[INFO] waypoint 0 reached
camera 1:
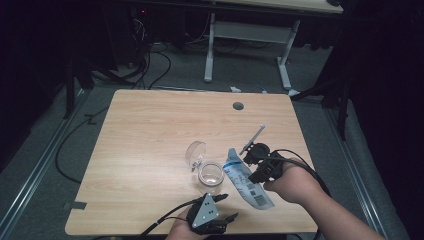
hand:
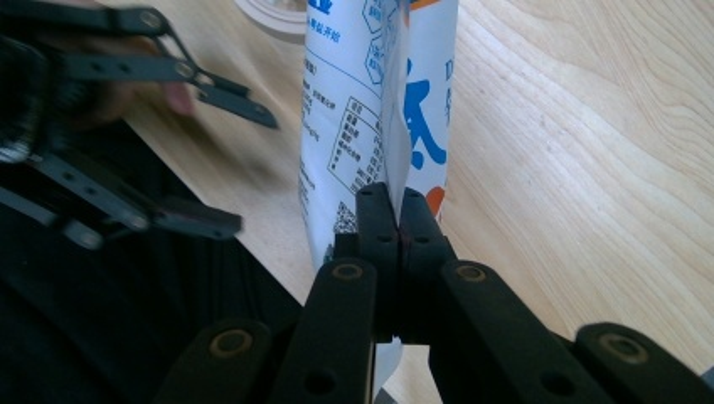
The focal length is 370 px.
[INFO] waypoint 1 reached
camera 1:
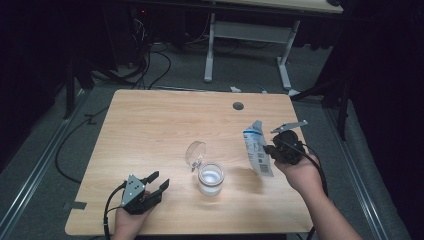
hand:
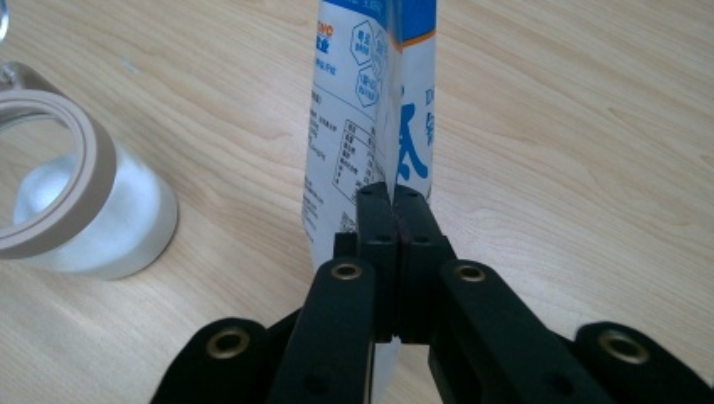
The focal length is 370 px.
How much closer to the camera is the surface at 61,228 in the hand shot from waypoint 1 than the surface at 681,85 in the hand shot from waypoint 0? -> 3.5 in
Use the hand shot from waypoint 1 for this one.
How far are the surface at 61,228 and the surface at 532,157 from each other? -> approx. 11.6 in
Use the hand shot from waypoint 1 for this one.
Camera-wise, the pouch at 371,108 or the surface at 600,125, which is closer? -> the pouch at 371,108
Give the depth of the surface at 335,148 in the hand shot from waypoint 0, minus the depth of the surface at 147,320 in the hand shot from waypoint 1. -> -2.8 in
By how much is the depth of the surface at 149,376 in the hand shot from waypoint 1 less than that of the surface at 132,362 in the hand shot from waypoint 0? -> 2.1 in
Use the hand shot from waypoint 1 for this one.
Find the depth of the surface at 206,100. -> approx. 11.1 in
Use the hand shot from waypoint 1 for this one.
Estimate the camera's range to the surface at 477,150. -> approx. 11.0 in
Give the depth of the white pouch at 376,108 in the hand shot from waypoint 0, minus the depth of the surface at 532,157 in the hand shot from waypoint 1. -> -5.5 in
